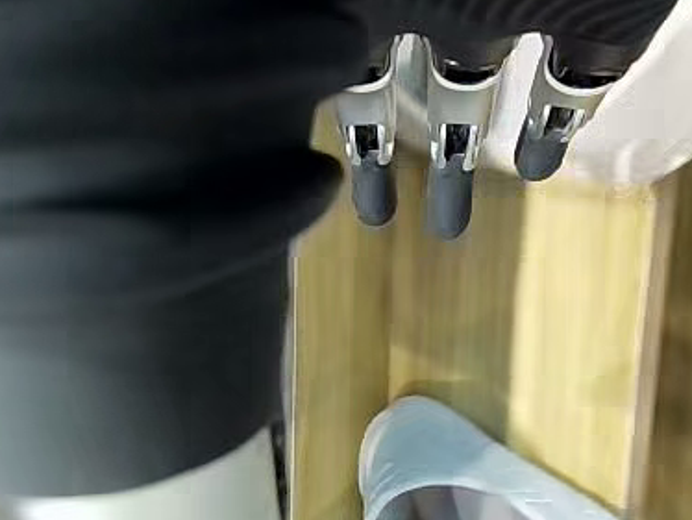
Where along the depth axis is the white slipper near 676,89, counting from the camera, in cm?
17.3
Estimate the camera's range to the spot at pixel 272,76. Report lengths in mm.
51
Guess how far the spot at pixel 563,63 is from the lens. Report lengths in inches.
4.2
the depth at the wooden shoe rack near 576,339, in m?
0.261
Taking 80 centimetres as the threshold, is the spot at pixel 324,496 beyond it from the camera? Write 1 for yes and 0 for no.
0
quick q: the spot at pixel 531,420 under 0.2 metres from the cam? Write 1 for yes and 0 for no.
0
